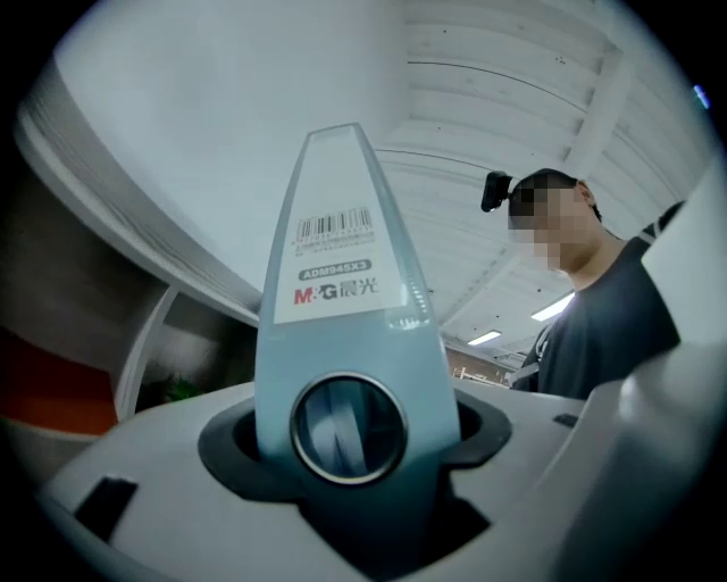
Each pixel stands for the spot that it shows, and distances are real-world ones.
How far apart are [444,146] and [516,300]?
2388 millimetres

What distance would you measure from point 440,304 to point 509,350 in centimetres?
258.2

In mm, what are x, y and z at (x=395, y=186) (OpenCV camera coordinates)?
(353, -1131, 1663)

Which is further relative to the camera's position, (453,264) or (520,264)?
(453,264)

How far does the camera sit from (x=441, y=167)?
127.3 centimetres

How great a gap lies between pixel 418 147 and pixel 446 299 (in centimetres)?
262.5

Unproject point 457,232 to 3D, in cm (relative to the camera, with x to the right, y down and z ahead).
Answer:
(110.1, -69.5, 180.1)

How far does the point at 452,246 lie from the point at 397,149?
1312mm

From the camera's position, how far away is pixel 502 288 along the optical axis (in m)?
2.070

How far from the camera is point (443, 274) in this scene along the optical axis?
2532 millimetres

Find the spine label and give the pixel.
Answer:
[333,268]

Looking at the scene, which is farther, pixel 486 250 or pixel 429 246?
pixel 429 246

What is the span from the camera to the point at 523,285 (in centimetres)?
183.0

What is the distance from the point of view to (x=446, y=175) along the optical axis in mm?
1312

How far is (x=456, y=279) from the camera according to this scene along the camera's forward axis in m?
2.500

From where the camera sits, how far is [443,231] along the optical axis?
74.07 inches

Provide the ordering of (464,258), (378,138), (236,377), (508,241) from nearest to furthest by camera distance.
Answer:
(236,377), (378,138), (508,241), (464,258)

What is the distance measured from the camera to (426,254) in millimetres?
2338
